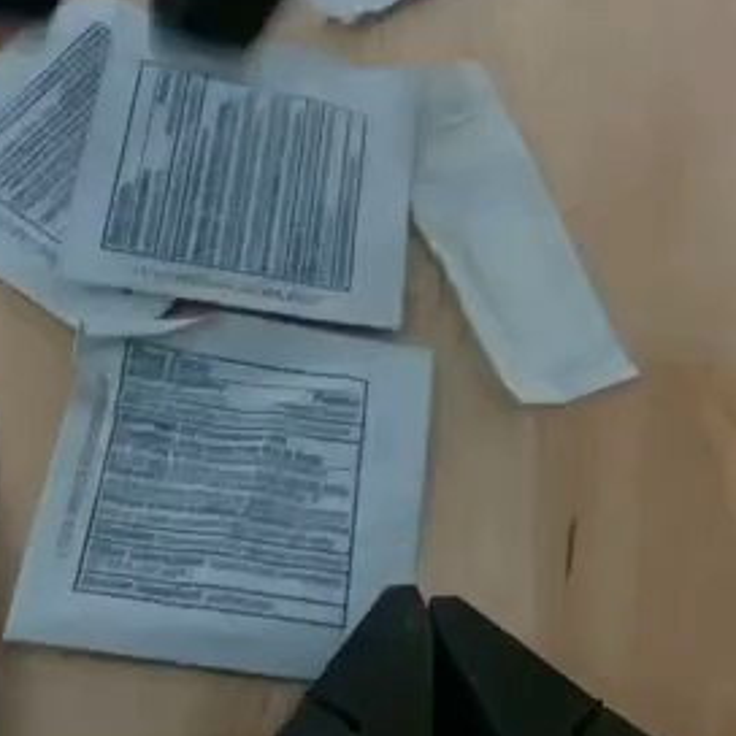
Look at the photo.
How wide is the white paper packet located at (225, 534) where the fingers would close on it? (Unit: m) Best guess: 0.049 m.
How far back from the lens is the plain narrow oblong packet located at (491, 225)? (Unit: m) It's roughly 0.138 m from the lens.
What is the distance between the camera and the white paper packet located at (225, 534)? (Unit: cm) 11.4 cm, roughly.
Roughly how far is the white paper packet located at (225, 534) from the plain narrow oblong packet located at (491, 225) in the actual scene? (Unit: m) I get 0.065 m.
